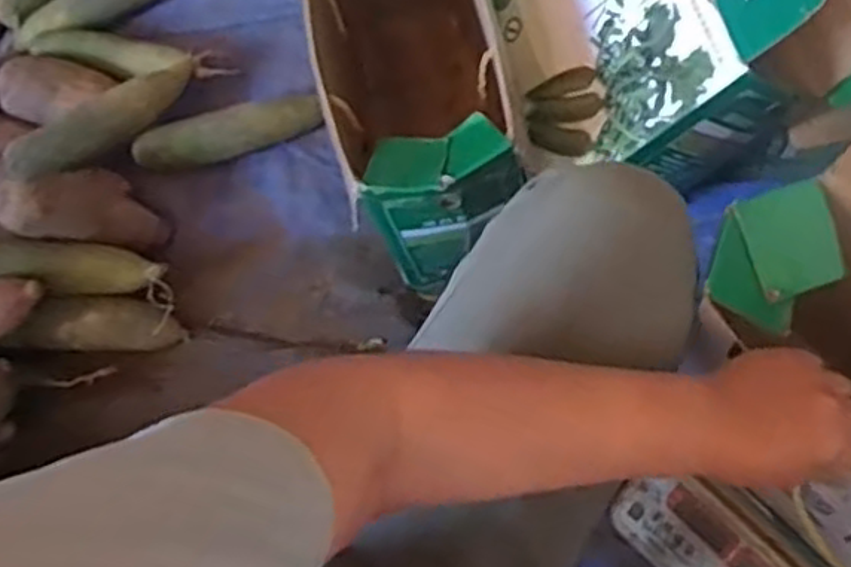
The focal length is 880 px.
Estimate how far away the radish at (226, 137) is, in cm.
99.7
